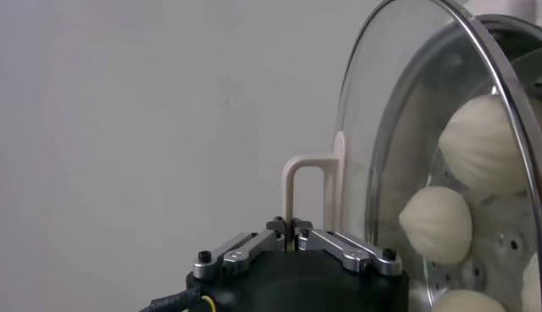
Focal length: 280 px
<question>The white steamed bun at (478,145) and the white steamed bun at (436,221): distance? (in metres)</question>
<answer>0.087 m</answer>
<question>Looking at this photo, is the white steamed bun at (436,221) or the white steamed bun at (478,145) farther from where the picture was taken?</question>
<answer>the white steamed bun at (436,221)</answer>
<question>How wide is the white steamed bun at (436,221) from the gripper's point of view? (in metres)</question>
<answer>0.061 m</answer>
